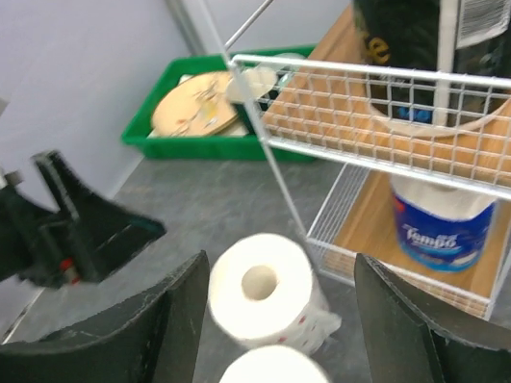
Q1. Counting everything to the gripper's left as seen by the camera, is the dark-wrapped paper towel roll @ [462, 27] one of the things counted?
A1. no

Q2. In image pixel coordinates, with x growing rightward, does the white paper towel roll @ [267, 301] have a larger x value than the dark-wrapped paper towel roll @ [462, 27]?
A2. no

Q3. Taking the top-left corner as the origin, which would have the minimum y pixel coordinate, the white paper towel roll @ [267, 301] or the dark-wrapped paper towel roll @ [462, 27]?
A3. the dark-wrapped paper towel roll

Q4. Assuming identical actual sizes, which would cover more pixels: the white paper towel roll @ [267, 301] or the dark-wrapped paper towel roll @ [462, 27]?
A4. the dark-wrapped paper towel roll

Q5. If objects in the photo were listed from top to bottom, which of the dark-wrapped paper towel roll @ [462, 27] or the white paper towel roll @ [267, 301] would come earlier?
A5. the dark-wrapped paper towel roll

